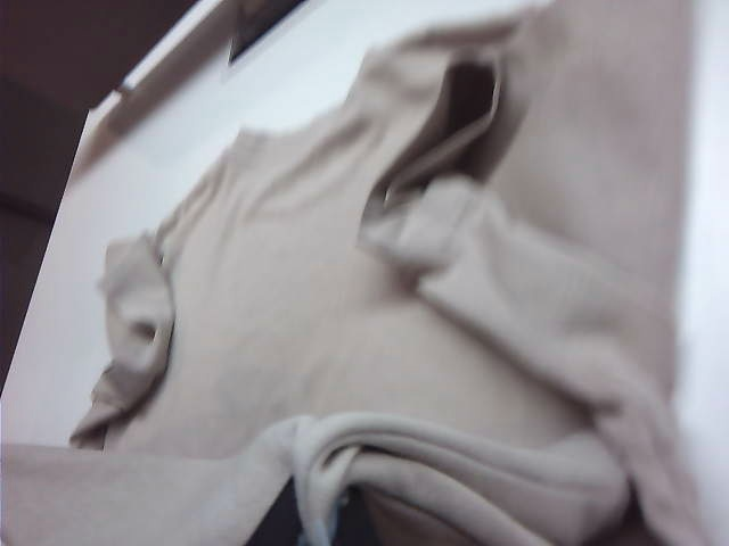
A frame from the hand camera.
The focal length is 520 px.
Query: Which one is more distant from the lens: point (x=190, y=267) or point (x=603, y=29)?
Result: point (x=190, y=267)
Query: What distance separates point (x=406, y=382) from point (x=157, y=115)? Roughly is fine.
Result: 59 cm
Query: I want to know how far point (x=476, y=188) is from the camera. Roughly is fine.
Result: 27 cm
Query: Looking at this photo, what's the depth of point (x=689, y=333)? Roughly is fine.
Result: 19 cm
Query: Along the viewing direction, how far away is point (x=406, y=382)? Roughly is fine.
Result: 27 cm
